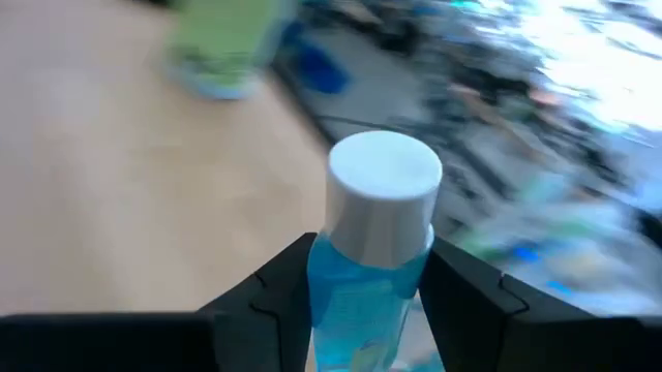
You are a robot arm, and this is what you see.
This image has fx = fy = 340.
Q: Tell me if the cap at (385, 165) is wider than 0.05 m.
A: nope
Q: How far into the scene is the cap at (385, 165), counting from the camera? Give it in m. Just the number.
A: 0.069
